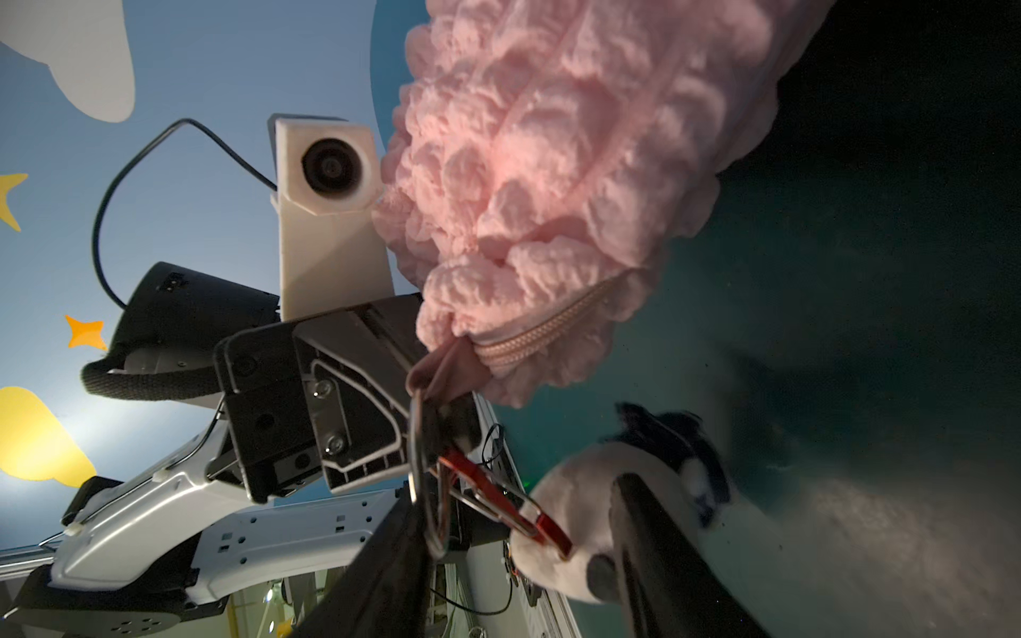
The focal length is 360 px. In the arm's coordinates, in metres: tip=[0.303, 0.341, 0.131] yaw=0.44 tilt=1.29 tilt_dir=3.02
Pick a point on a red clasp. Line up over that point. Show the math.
Red clasp: pixel (496, 492)
Spot straight below the gripper: (828, 458)
Gap right in the picture ≈ -0.017 m
Gap up in the picture ≈ -0.003 m
Picture right, in the arm's axes = (cos(yaw), sin(yaw)) = (cos(0.44), sin(0.44)) = (0.905, 0.426)
Picture up, in the arm's axes = (-sin(yaw), cos(yaw)) = (-0.426, 0.905)
Move = gap right * picture right + gap up * picture up = -0.017 * (0.905, 0.426) + (-0.003) * (-0.426, 0.905) = (-0.014, -0.010) m
New position = tip + move = (0.303, 0.341) + (-0.014, -0.010) = (0.289, 0.331) m
Length of the move = sqrt((-0.014)^2 + (-0.010)^2) = 0.017 m
Lined up before moving (within 0.02 m)? 0.017 < 0.02, so yes
